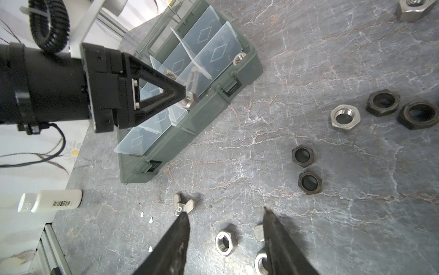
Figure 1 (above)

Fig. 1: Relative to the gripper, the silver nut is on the right.
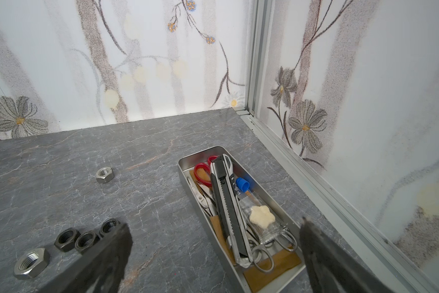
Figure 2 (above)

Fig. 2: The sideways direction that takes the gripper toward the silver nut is left.
